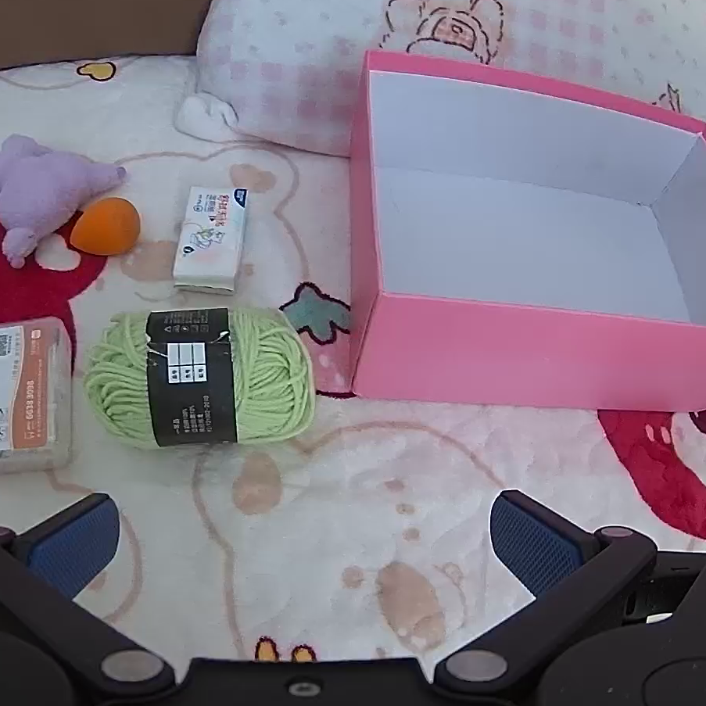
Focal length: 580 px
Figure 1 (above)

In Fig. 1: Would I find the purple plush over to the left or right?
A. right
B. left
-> B
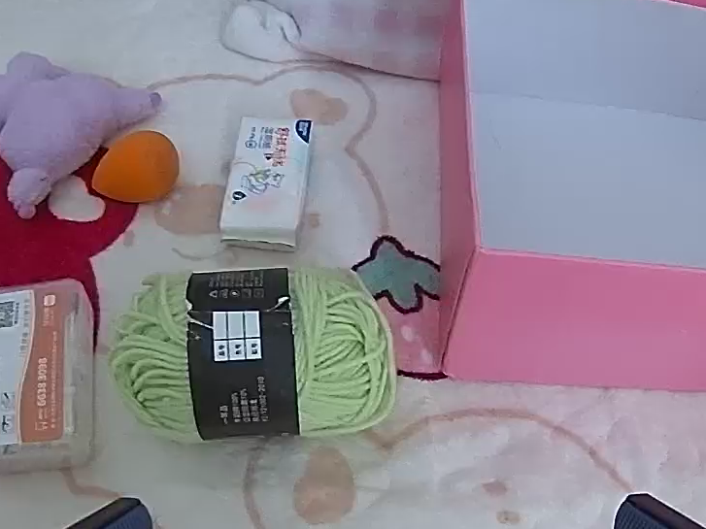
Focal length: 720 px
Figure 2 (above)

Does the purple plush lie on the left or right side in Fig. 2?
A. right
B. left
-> B
